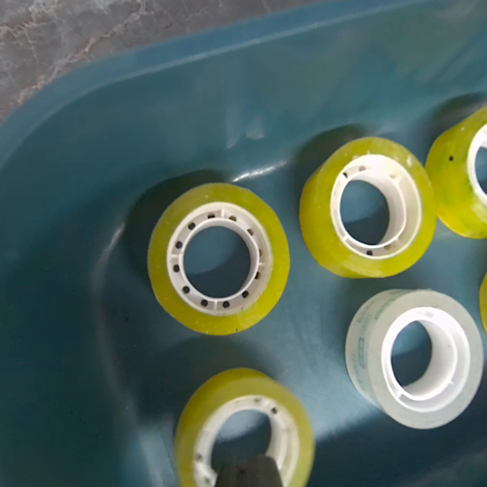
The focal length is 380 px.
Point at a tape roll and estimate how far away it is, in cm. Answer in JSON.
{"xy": [425, 403], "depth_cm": 13.9}
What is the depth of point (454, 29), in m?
0.110
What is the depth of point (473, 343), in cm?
14.1
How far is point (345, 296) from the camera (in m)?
0.152
